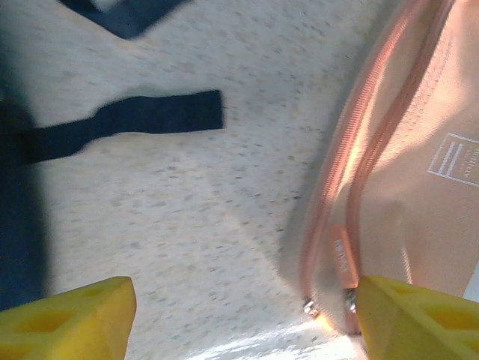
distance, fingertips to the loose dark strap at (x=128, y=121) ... 15 cm
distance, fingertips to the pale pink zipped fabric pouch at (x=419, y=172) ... 13 cm
